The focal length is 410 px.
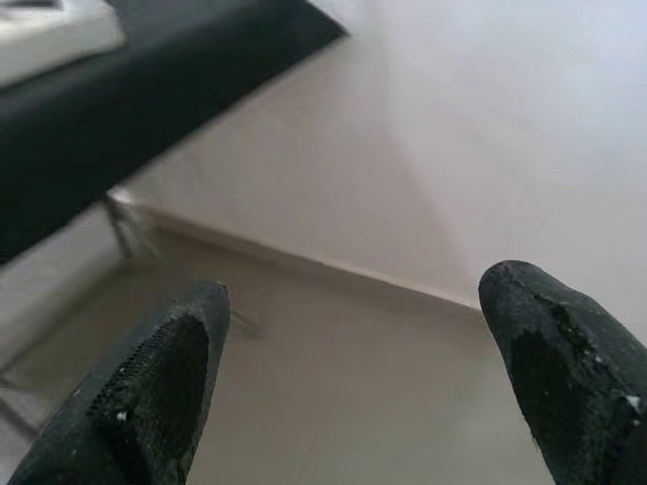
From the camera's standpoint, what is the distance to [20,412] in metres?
0.956

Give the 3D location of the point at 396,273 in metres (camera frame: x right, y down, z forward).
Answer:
(0.168, 0.080, 0.946)

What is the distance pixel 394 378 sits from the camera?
877 mm

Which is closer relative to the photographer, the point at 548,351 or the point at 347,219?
the point at 548,351

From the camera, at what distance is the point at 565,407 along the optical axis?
68 millimetres

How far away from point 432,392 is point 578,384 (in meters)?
0.853

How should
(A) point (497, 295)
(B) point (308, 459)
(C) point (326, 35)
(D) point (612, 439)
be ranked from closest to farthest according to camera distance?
1. (D) point (612, 439)
2. (A) point (497, 295)
3. (C) point (326, 35)
4. (B) point (308, 459)

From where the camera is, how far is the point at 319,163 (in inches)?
33.28

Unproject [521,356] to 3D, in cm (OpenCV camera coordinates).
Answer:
(3.9, 2.4, 8.2)

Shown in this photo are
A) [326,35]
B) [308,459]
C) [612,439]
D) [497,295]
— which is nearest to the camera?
[612,439]

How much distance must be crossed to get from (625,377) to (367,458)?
83.9cm

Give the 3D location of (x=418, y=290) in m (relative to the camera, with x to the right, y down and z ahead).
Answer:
(0.216, 0.119, 0.940)

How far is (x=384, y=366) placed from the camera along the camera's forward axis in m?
0.898

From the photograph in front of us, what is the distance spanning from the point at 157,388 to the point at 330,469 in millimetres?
839

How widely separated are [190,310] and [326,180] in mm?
805

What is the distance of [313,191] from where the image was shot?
0.906 meters

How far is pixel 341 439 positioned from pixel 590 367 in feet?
2.780

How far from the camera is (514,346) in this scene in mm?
84

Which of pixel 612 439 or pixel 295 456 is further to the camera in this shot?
pixel 295 456

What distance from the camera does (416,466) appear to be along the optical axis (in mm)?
772

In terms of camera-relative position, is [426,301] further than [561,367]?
Yes

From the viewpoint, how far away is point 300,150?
0.846m

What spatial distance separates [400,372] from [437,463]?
0.182 m
